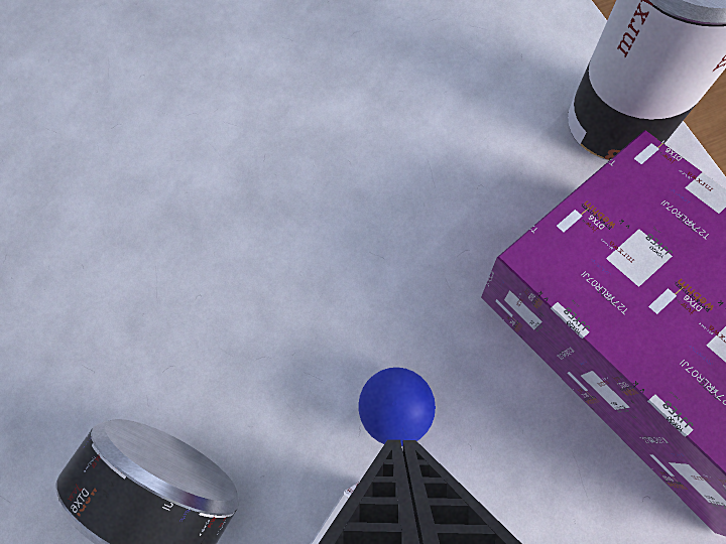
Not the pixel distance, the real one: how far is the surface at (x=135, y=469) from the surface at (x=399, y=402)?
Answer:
roughly 12.7 cm
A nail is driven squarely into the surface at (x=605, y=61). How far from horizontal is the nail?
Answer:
roughly 0°
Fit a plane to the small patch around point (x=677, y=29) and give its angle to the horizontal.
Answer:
roughly 90°
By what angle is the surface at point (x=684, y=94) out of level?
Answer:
roughly 90°
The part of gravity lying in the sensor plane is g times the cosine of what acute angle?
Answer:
roughly 70°
